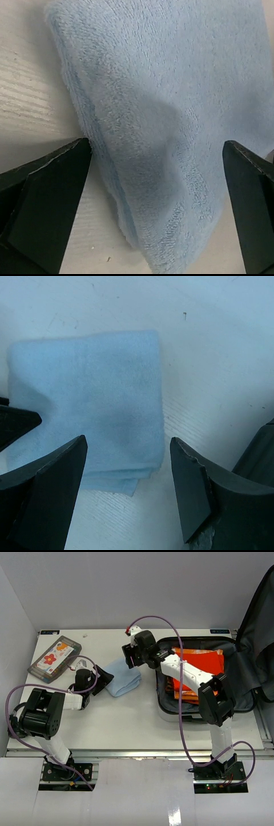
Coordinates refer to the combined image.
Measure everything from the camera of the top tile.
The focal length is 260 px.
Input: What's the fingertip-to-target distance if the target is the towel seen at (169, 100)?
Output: Looks like 2.9 cm.
